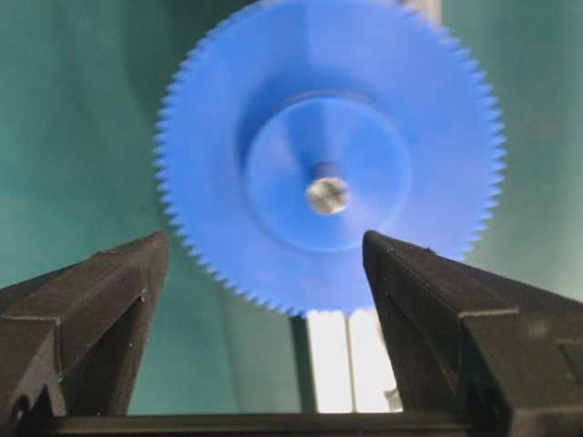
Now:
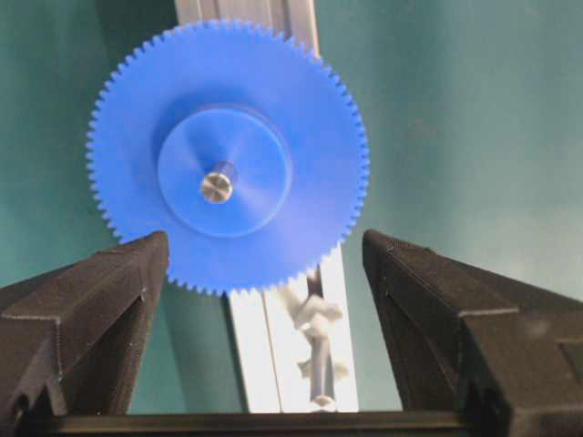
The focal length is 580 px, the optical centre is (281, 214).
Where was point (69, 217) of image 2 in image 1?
[119, 218]
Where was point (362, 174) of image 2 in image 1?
[490, 179]
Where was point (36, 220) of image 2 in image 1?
[80, 222]
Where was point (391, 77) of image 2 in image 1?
[507, 62]
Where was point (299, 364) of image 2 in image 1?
[383, 391]
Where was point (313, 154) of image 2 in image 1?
[434, 154]
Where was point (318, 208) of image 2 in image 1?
[434, 218]
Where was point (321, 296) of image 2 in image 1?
hidden
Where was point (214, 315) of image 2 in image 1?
[280, 331]
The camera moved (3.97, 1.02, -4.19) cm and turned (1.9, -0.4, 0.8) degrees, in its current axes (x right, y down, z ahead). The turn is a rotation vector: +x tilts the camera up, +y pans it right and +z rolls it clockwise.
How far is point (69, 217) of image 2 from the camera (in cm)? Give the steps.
Match in image 1: (119, 218)
Lens distortion: small
Without the rotation = (119, 218) rotated by (-1.9, 0.4, -0.8) degrees = (123, 239)
Shift in x = 123 − 69 = 54 px
Pixels from centre = 123 − 281 = -158 px
Depth = (focal length × move right − pixels from centre × move ahead) / shift = (580 × 3.97 − (-158) × (-4.19)) / 54 = (2302.6 − 662.02) / 54 = 1640.58 / 54 = 30.4 cm
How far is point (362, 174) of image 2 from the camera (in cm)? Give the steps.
Match in image 1: (490, 179)
Lens distortion: small
Without the rotation = (490, 179) rotated by (-1.9, 0.4, -0.8) degrees = (494, 195)
Shift in x = 494 − 362 = 132 px
Pixels from centre = 494 − 281 = 213 px
Depth = (focal length × move right − pixels from centre × move ahead) / shift = (580 × 3.97 − 213 × (-4.19)) / 132 = (2302.6 − (-892.47)) / 132 = 3195.07 / 132 = 24.2 cm
